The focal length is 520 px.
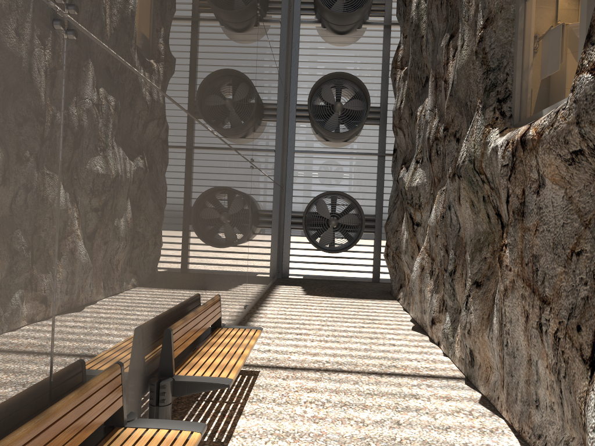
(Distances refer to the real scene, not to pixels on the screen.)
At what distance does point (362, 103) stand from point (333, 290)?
5.06 metres

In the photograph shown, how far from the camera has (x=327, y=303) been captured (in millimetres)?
10341

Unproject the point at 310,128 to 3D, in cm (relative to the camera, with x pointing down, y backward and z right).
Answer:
(-269, -1469, 37)

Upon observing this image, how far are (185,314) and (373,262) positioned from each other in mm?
10280

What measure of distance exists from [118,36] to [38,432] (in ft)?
6.96

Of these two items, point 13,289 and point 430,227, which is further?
point 430,227

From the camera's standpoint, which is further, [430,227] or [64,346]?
[430,227]

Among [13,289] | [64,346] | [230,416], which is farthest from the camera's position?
[230,416]

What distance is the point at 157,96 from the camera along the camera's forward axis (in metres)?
3.67

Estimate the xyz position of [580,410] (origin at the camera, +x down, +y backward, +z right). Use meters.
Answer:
(1.13, -3.11, 1.71)

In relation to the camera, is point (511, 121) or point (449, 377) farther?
point (449, 377)

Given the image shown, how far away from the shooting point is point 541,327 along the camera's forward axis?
365cm

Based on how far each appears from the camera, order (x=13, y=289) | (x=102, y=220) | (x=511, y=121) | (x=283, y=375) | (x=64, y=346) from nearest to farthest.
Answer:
(x=13, y=289)
(x=64, y=346)
(x=102, y=220)
(x=511, y=121)
(x=283, y=375)

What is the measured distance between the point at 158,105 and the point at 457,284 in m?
4.33

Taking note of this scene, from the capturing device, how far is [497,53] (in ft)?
16.5

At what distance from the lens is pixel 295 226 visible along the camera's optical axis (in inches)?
574

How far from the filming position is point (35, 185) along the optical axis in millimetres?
2191

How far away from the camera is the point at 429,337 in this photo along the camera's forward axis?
7.62 metres

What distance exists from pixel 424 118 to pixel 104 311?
23.7 feet

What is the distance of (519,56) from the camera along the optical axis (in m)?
4.85

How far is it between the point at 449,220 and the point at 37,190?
560 cm

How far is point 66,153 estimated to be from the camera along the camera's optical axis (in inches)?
95.9

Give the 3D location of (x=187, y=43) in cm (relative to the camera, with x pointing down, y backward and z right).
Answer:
(-152, -438, -94)
